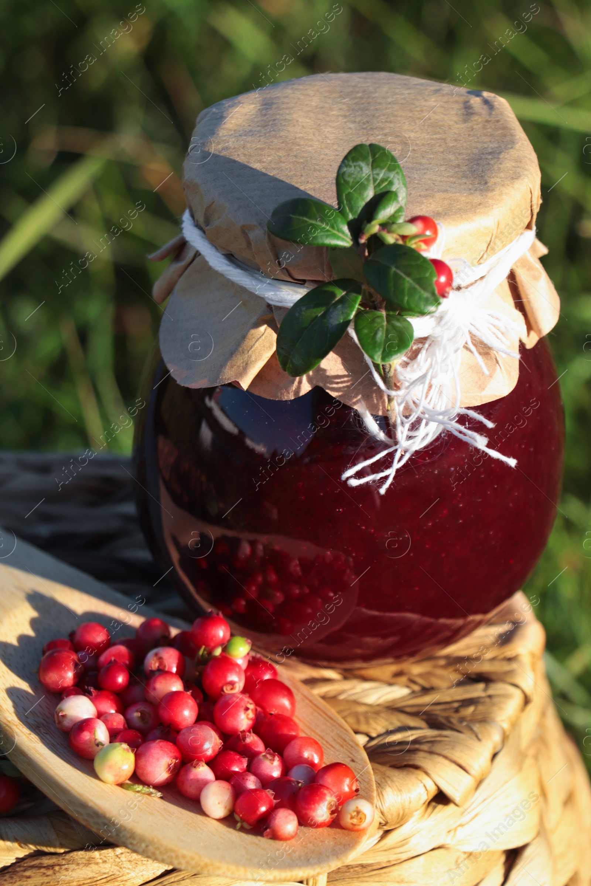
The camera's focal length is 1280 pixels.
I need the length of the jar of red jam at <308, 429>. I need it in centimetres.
12.4 centimetres
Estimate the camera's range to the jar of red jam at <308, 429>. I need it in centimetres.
26.0 centimetres
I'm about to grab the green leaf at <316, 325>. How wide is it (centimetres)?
1.1 centimetres
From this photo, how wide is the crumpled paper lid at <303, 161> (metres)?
0.083 metres
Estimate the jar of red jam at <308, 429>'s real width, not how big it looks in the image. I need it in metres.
0.086 metres
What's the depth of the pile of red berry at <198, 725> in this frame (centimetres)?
26.5 centimetres
